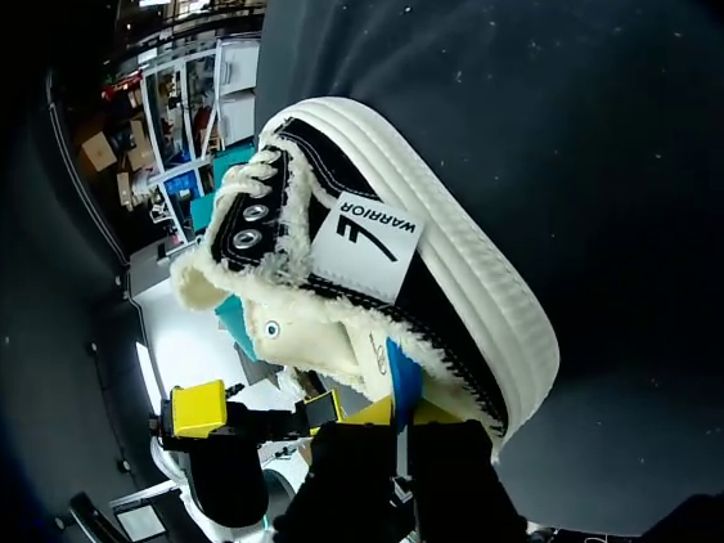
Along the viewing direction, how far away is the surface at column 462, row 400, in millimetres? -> 80 millimetres
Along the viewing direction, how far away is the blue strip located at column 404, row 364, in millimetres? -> 84 millimetres
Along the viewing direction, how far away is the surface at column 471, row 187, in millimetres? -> 104 millimetres
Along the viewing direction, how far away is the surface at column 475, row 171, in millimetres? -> 99 millimetres
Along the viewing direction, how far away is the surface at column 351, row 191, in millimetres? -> 109 millimetres
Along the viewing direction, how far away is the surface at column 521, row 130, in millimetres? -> 74 millimetres
